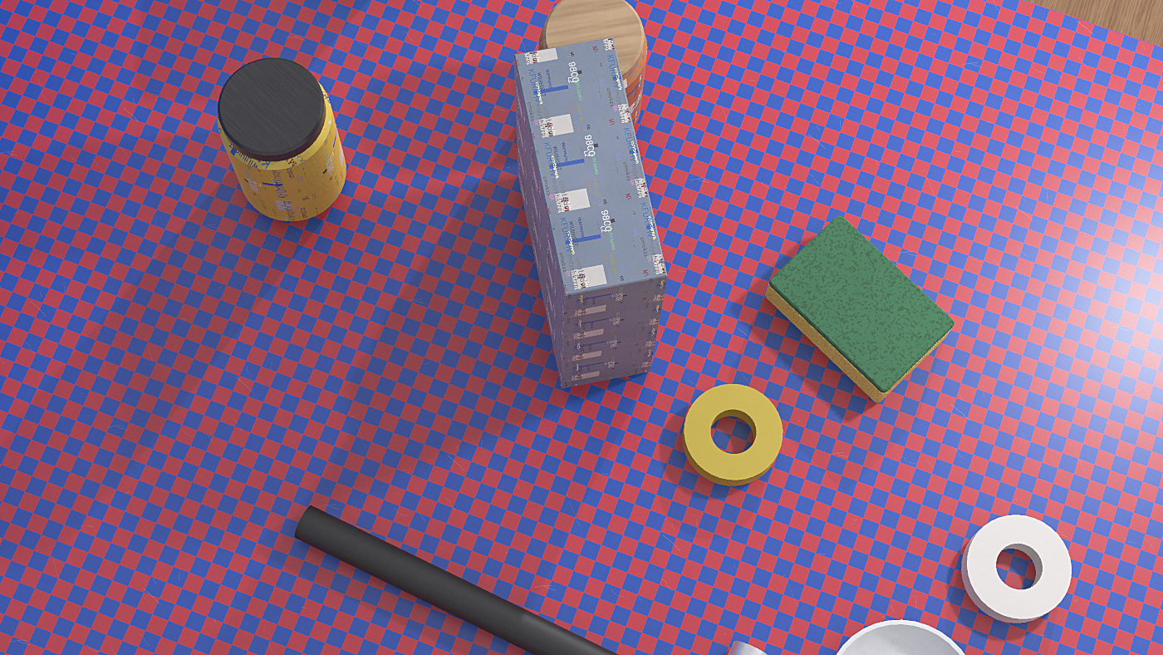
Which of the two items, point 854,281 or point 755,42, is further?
point 755,42

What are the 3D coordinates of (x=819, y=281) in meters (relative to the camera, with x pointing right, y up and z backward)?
(0.168, 0.033, -1.370)

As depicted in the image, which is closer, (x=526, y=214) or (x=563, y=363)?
(x=563, y=363)

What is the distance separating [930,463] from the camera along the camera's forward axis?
4.485 ft

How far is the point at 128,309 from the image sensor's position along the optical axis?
4.559 feet

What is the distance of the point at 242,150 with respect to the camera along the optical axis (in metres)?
1.297

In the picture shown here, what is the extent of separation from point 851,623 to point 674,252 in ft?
0.964

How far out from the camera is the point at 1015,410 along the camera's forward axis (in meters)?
1.379

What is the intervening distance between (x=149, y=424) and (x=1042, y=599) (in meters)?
0.630

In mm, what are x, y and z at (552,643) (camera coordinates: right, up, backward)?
(-19, -212, -1300)

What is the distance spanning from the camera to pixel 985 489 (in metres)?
1.362

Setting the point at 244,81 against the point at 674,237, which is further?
the point at 674,237

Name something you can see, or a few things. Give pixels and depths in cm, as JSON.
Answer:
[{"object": "jar", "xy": [282, 139], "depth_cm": 129.4}, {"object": "sponge", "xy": [858, 308], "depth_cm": 136.4}]

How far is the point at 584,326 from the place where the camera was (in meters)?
1.243

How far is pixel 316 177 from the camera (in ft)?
4.425

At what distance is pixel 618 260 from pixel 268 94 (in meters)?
0.287

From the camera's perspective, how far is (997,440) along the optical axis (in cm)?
137.3

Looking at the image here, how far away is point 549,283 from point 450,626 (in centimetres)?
24.6
